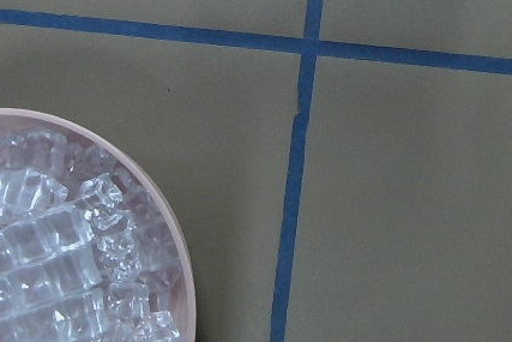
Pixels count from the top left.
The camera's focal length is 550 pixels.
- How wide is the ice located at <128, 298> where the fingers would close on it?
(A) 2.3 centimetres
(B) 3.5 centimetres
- A
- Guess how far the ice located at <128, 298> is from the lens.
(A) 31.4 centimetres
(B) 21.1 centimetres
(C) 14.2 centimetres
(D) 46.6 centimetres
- A
